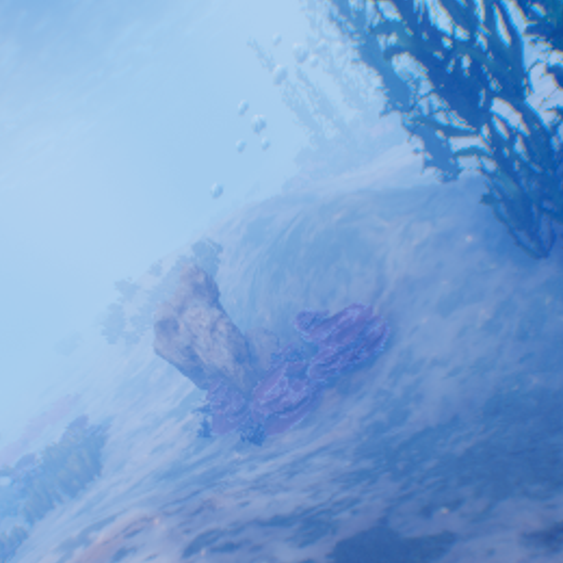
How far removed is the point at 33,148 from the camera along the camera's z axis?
2134 inches

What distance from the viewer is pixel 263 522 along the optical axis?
22.7 feet

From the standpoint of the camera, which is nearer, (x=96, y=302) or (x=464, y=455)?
(x=464, y=455)

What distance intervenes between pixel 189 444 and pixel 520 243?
7835 mm

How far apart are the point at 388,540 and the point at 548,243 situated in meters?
5.27

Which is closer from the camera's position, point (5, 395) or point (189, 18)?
point (5, 395)

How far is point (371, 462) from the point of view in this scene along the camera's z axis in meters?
8.32

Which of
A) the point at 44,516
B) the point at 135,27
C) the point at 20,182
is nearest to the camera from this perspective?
the point at 44,516

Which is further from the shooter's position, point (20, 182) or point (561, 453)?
point (20, 182)

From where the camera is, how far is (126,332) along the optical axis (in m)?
27.6

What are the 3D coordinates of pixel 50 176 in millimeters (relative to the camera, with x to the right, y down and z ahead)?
(-25510, -10988, 76526)

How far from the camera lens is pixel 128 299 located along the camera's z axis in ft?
95.3

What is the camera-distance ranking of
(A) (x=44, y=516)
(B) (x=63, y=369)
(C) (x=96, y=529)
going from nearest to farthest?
(C) (x=96, y=529) < (A) (x=44, y=516) < (B) (x=63, y=369)

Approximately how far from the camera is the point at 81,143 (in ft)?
235

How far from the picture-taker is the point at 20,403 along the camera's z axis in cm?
3711

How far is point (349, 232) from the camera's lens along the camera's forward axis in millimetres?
13763

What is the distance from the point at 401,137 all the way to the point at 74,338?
28.6 metres

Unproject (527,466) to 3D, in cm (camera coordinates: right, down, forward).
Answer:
(224, 174, 635)

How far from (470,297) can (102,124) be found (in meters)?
66.1

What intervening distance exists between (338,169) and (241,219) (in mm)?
8687

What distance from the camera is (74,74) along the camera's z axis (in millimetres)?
43127

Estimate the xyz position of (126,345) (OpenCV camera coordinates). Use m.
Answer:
(-6.45, 2.78, 28.08)

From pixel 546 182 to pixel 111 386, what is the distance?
19.8 metres
